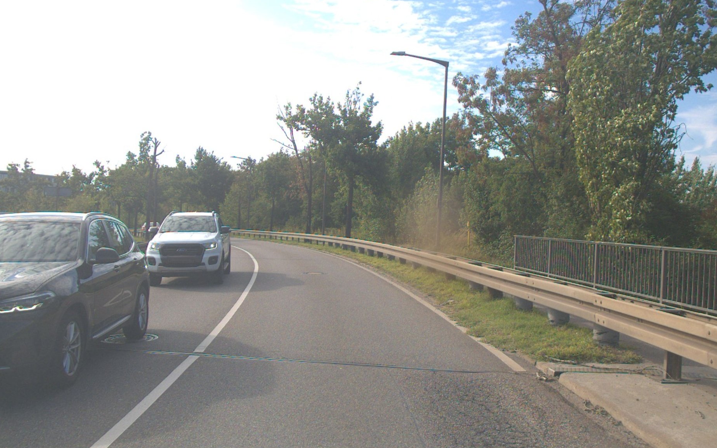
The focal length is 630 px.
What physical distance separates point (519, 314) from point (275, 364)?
3.87 m

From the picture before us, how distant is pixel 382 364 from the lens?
6.82 meters

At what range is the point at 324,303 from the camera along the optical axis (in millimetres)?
12029

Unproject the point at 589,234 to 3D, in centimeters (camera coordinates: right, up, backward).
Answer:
(524, -23, -1417)

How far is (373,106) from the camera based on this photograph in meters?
32.9

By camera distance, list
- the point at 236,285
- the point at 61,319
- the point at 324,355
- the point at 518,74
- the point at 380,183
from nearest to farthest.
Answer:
1. the point at 61,319
2. the point at 324,355
3. the point at 236,285
4. the point at 518,74
5. the point at 380,183

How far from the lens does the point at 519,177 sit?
72.0ft

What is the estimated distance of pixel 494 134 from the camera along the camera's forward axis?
1929 cm

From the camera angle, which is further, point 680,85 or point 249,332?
point 680,85

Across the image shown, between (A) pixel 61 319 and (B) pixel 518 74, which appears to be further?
(B) pixel 518 74

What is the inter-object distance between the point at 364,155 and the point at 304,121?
3.90m

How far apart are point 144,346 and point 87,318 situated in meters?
1.97

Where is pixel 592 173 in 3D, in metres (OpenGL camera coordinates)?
(5.30, 1.09, -14.17)

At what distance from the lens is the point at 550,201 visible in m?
19.1

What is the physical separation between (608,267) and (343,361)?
357 inches

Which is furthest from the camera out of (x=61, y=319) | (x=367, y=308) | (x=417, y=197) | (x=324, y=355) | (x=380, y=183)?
(x=417, y=197)

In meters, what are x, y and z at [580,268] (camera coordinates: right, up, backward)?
(5.87, -1.12, -16.55)

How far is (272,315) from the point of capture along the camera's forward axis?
1076 cm

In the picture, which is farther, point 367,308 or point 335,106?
point 335,106

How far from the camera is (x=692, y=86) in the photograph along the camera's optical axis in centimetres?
1182

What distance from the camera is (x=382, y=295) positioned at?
13.3 meters

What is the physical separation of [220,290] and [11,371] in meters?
9.37

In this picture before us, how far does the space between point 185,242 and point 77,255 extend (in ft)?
27.3
